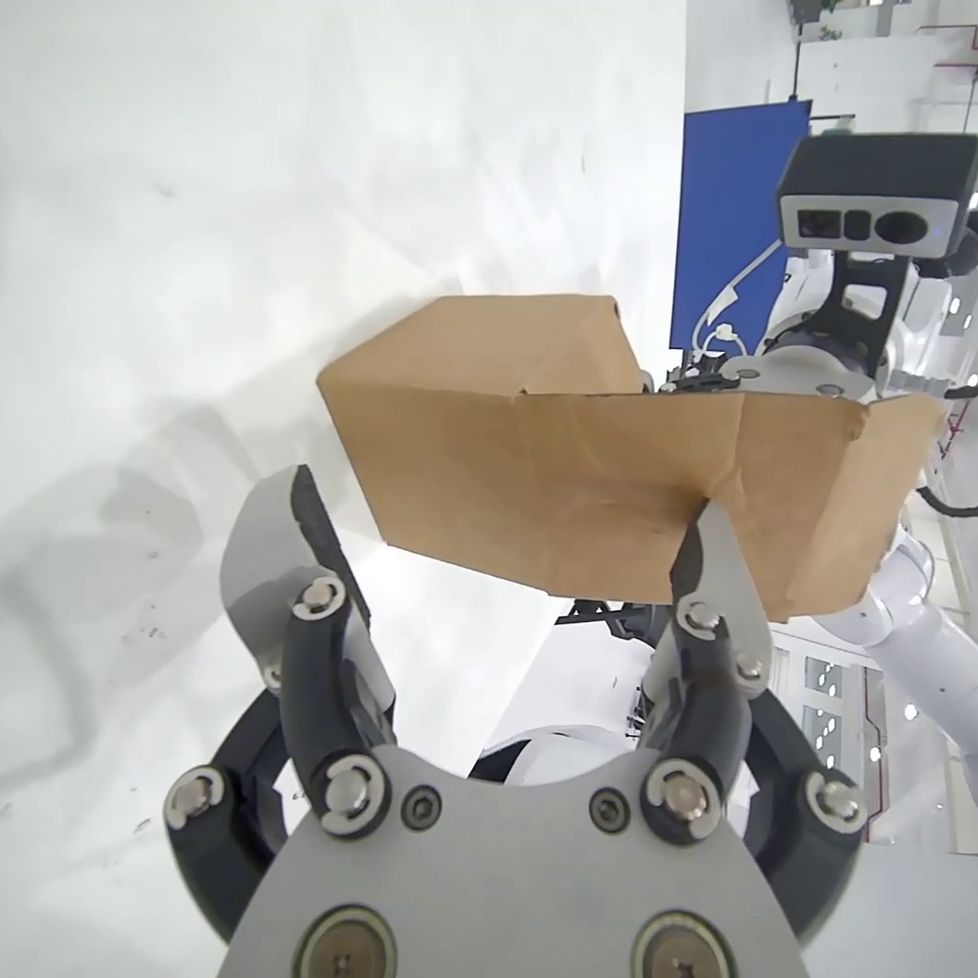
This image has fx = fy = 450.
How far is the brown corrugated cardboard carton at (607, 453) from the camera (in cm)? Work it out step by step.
Physical size ≈ 18.9 cm
Edges: (326, 368), (888, 538)
Size in the image = √((888 - 326)² + (538 - 368)²) = 587 px
Depth = focal length × physical size / size in the image = 450 × 18.9 / 587 = 14.5 cm
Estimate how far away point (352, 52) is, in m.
0.136
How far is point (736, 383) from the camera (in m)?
0.219
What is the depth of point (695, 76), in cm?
280.8
